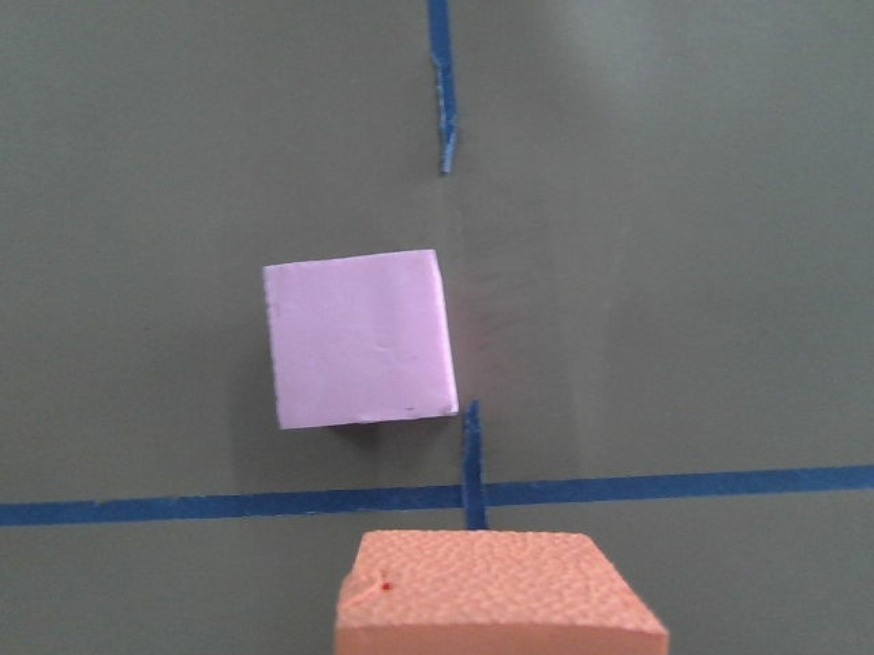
**the pink block at x=359, y=333, width
Round it. Spell it out.**
six centimetres

**Find the depth of the orange block at x=426, y=592. Round it. Spell it out.**
eleven centimetres

